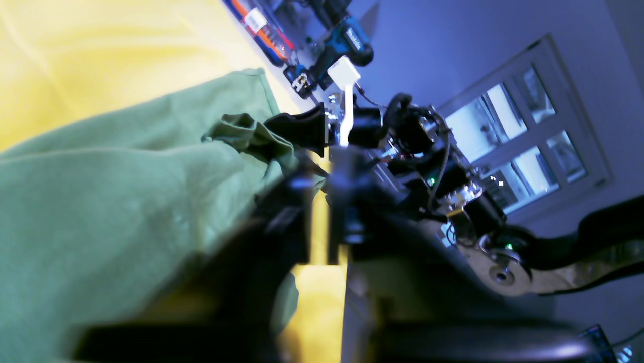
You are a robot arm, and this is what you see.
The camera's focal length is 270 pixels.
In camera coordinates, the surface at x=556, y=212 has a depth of 2371 mm.
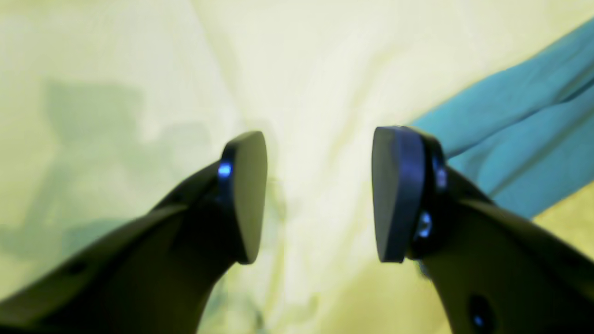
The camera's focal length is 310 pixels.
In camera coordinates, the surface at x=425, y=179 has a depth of 81 mm.
